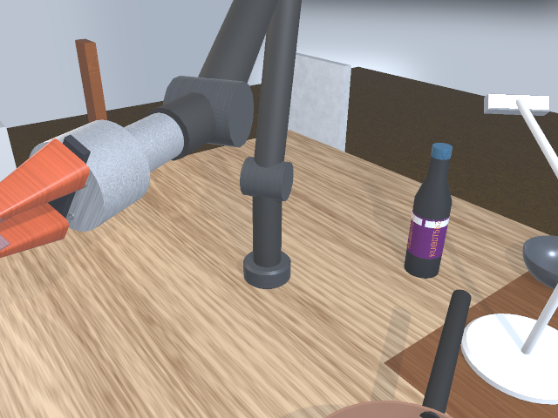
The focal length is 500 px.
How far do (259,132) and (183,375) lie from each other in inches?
14.14

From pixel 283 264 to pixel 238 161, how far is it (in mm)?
550

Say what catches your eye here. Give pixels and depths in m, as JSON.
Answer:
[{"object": "bottle", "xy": [430, 217], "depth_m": 0.804}]

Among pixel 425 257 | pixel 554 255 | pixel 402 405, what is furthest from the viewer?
pixel 554 255

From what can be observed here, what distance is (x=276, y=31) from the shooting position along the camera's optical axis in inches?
27.93

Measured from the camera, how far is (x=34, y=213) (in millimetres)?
330

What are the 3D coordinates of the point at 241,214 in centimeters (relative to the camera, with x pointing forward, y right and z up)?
(105.6, -8.1, -1.2)

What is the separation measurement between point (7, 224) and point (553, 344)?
0.692 meters

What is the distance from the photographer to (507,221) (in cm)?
104.3

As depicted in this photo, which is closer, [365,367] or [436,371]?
[436,371]

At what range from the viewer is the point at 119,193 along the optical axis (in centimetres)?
33.6

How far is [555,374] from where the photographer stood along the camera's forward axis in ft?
2.108

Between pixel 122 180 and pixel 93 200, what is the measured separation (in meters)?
0.023

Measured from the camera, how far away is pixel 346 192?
1.161m

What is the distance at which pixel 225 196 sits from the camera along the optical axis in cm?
113.3

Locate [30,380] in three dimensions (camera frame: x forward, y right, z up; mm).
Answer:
(647, -324, -223)

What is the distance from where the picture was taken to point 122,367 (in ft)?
2.189

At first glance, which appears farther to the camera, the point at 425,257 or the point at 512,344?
the point at 425,257
